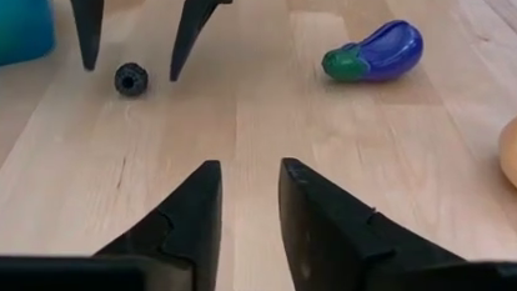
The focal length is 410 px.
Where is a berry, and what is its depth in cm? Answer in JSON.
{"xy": [130, 79], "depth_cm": 27.8}
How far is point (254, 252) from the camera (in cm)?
19.4
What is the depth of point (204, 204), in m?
0.078
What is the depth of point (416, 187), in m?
0.220
